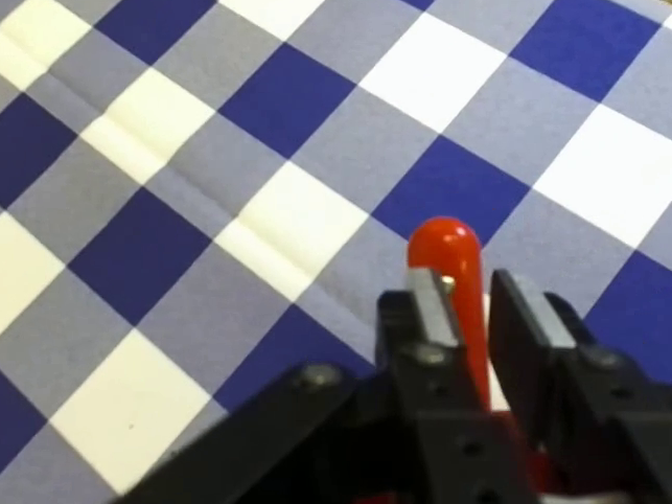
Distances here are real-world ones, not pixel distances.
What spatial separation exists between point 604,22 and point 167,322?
0.205 metres

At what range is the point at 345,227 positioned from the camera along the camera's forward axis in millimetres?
284

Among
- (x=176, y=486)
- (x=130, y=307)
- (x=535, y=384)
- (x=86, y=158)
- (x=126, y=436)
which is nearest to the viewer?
(x=176, y=486)

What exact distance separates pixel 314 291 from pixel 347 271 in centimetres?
1.4

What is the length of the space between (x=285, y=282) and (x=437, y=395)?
0.165m

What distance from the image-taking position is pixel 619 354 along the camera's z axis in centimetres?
13.2

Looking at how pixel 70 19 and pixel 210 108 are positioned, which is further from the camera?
pixel 70 19

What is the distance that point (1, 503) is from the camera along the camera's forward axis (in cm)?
26.1

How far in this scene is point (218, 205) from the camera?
297 mm

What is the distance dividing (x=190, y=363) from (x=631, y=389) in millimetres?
180

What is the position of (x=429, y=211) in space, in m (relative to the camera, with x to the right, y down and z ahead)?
(0.034, -0.015, 0.281)

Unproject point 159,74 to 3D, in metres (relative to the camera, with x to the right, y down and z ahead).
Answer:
(-0.077, -0.077, 0.329)

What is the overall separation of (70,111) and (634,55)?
23.3 centimetres

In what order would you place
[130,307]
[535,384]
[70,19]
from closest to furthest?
1. [535,384]
2. [130,307]
3. [70,19]

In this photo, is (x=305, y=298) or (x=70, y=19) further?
(x=70, y=19)

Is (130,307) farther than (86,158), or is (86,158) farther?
(86,158)

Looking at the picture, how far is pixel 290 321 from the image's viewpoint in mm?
272

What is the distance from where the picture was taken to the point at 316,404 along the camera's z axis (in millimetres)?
113

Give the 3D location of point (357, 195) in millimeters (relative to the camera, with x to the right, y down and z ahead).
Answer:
(8, -22, 289)

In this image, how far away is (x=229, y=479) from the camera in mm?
96

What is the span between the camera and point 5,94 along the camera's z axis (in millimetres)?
339

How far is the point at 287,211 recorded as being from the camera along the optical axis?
0.953ft

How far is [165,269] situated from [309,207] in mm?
59
